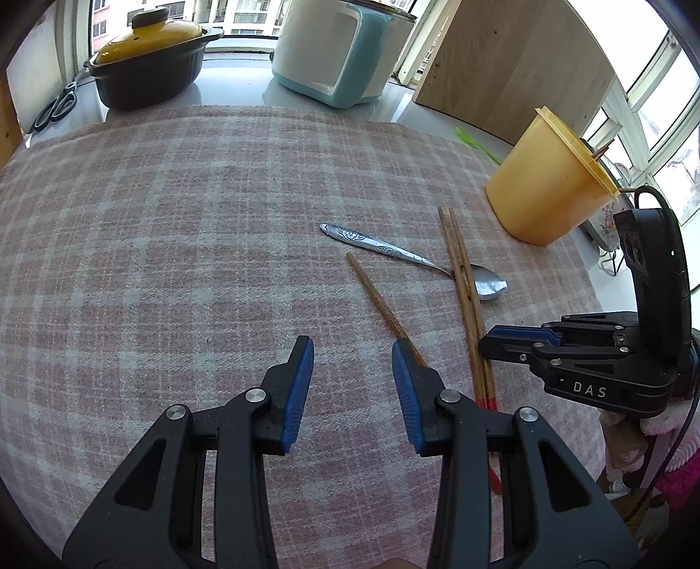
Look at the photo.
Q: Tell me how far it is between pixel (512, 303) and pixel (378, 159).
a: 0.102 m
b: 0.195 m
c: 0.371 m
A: b: 0.195 m
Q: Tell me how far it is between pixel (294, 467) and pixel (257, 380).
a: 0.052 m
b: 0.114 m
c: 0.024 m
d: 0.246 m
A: a: 0.052 m
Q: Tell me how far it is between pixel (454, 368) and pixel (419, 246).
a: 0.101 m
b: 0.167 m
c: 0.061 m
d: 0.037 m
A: a: 0.101 m
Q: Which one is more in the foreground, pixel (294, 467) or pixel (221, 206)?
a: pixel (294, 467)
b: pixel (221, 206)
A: a: pixel (294, 467)
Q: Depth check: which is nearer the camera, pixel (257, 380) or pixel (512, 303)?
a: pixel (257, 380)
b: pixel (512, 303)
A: a: pixel (257, 380)
